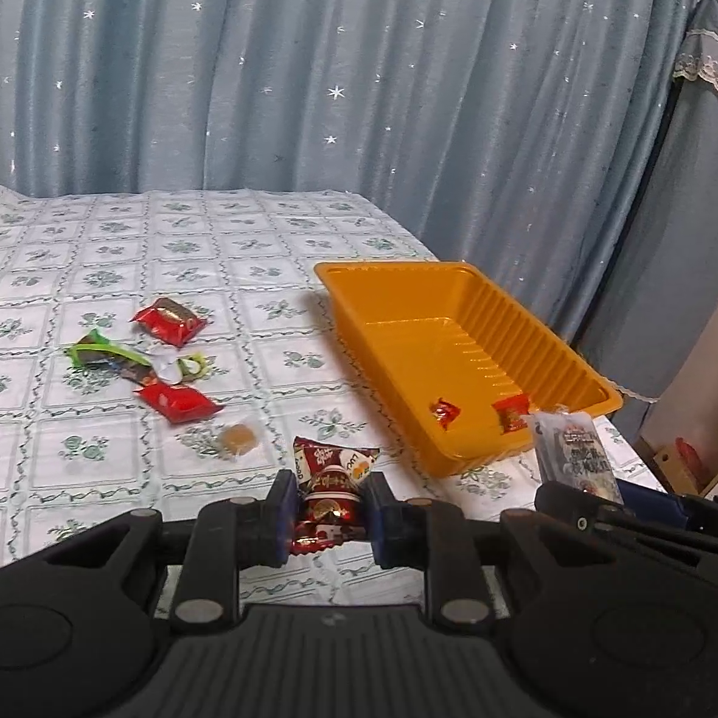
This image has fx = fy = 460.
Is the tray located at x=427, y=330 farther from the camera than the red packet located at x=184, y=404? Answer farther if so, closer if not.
farther

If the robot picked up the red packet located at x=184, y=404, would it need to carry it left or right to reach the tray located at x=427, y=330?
right

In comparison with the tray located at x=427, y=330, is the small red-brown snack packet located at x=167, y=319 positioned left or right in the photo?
left

